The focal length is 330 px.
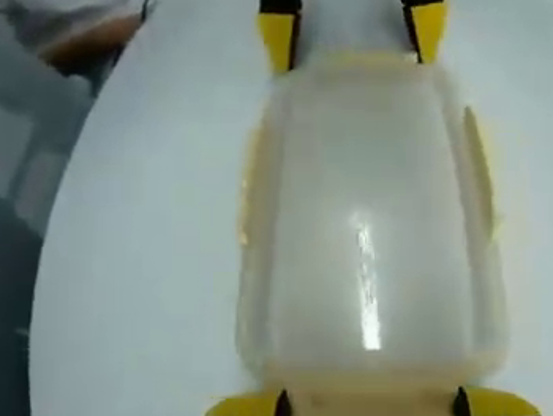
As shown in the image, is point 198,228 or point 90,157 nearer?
point 198,228

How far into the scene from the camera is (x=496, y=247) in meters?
0.127

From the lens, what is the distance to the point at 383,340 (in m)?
0.123

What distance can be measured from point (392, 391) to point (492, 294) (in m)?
0.061

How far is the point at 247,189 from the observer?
176 mm

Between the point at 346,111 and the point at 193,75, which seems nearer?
the point at 346,111

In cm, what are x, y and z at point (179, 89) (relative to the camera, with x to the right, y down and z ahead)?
(-7.8, -8.9, 23.8)

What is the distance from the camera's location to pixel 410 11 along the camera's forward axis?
0.516 feet

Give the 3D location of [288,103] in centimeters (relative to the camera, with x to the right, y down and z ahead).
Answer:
(0.5, -6.3, 19.9)

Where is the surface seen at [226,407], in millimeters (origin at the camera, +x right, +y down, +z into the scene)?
(-19, 60, 90)

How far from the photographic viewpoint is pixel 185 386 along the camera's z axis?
13.8cm

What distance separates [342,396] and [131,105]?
0.823 ft

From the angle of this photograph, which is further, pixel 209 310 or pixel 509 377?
pixel 209 310

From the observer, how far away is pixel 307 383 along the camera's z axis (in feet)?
0.394

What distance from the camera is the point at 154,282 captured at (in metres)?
0.167

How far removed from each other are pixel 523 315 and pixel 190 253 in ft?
0.534

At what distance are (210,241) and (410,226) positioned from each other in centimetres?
9.8

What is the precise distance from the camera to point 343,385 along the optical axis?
0.117 meters

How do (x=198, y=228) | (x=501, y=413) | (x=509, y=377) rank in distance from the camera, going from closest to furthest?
(x=501, y=413) → (x=509, y=377) → (x=198, y=228)

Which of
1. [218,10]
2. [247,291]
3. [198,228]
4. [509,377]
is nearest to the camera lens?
[509,377]

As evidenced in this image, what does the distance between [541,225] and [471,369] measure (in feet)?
0.265

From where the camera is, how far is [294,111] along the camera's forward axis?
7.62 inches

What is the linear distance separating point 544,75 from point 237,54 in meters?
0.231
